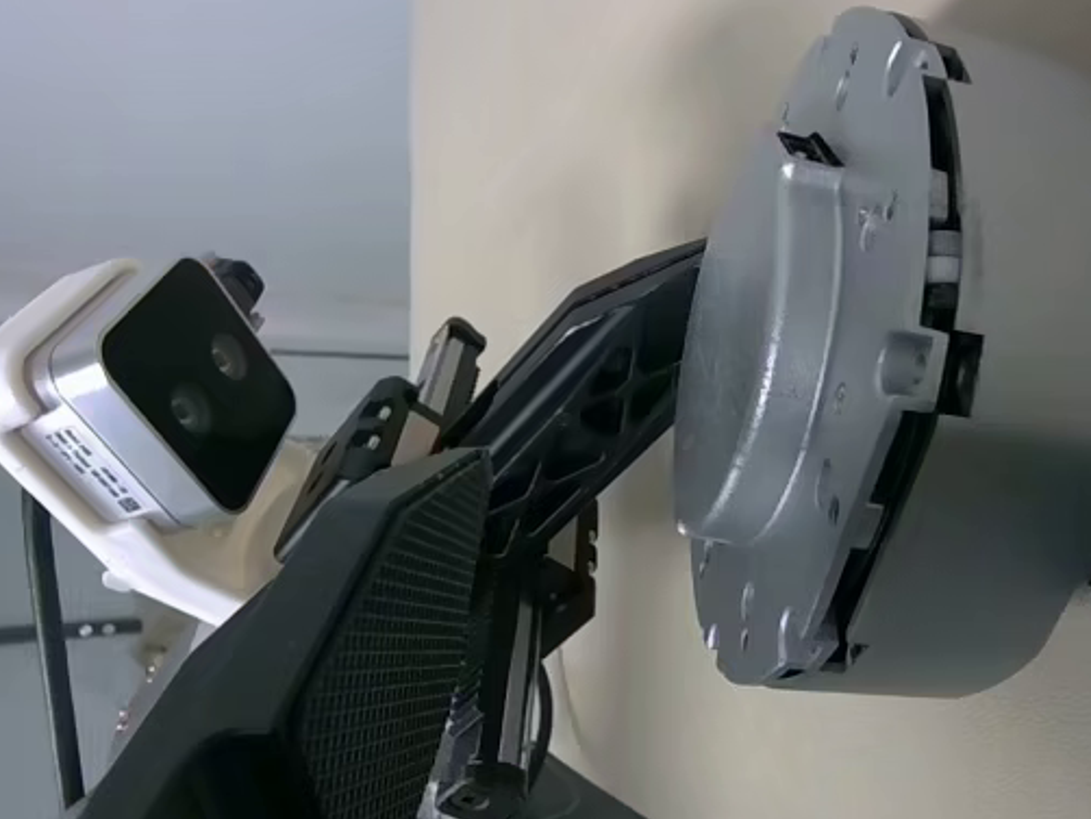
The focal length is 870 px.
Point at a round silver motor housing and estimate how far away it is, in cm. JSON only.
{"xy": [929, 346], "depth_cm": 7.5}
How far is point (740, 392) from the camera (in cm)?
8.8
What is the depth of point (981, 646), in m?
0.088
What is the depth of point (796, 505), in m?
0.087
